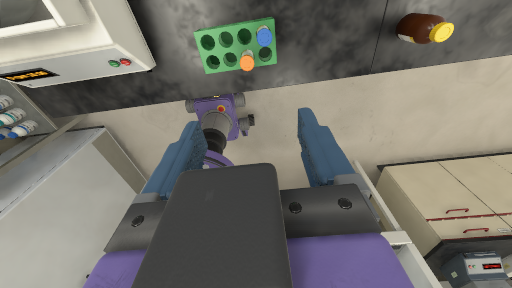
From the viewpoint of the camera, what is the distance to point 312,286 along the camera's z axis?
0.048 m

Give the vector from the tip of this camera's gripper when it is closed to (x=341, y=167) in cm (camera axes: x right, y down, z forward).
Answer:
(4.8, 2.5, -6.6)

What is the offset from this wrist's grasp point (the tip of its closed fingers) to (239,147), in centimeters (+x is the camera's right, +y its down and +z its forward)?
(-15.7, 4.8, 163.7)

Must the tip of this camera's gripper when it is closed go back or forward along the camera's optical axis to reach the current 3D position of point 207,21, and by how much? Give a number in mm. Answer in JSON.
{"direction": "forward", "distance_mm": 279}

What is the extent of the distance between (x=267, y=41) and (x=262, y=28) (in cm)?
2.5

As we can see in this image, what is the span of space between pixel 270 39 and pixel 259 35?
2.3cm

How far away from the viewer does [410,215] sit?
1555 millimetres

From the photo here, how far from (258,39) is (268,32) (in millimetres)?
22

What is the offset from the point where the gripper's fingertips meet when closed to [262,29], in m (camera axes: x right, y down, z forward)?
(0.018, -0.205, 0.190)

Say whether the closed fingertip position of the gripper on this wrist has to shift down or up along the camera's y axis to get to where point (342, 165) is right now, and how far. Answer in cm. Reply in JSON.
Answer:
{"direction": "down", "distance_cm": 2.4}

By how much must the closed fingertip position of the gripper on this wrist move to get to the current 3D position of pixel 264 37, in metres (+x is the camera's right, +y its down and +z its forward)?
(0.022, -0.195, 0.198)

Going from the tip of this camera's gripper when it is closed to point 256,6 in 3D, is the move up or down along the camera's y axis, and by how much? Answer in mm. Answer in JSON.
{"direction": "up", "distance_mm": 304}

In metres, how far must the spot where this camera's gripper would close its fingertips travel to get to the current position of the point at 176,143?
0.060

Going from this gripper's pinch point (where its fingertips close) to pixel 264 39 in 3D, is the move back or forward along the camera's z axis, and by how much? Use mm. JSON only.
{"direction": "forward", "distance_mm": 200}

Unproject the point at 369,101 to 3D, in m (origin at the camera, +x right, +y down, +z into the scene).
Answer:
(0.938, -0.351, 1.504)

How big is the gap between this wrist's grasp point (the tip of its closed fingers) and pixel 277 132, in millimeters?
1547

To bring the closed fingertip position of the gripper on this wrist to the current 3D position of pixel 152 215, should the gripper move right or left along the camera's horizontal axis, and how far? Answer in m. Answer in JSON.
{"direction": "left", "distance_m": 0.036}

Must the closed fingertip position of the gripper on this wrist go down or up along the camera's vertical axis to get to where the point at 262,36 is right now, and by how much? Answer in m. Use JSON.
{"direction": "up", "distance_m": 0.196}

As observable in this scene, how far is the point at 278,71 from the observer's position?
51.1 centimetres

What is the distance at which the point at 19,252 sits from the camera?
96.1 cm
